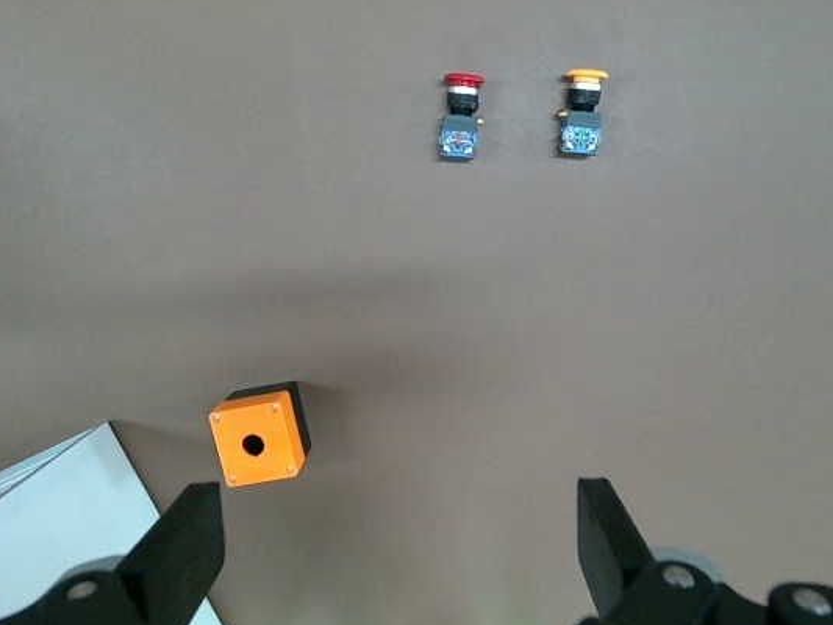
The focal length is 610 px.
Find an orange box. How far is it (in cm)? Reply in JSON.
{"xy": [260, 425], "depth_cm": 57.7}
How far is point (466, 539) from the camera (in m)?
0.660
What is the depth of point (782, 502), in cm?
64.3
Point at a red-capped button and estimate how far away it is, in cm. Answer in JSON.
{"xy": [458, 80], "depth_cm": 55.8}
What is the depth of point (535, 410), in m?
0.634
